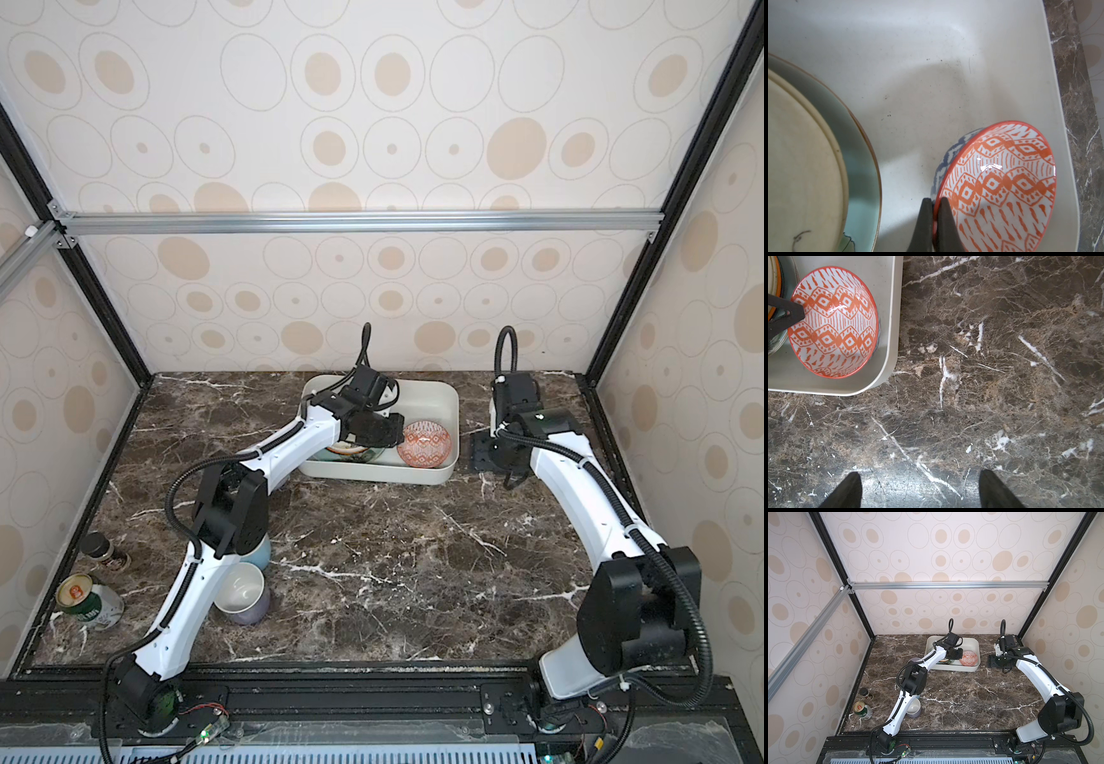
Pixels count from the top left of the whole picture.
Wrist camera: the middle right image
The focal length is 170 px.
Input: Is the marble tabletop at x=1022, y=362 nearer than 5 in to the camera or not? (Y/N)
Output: N
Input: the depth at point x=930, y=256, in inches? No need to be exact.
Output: about 10 in
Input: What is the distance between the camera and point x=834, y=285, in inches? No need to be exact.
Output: about 8 in
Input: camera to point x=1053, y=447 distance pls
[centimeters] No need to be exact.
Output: about 26 cm
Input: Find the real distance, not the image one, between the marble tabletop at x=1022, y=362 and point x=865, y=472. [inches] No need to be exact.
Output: about 11 in
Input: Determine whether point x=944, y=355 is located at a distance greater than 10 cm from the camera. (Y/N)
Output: Y
